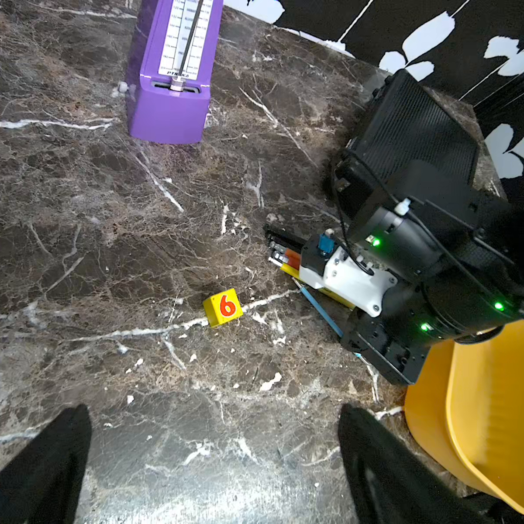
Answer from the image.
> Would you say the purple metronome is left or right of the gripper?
left
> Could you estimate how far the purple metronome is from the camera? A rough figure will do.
27 cm
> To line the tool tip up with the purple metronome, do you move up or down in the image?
up
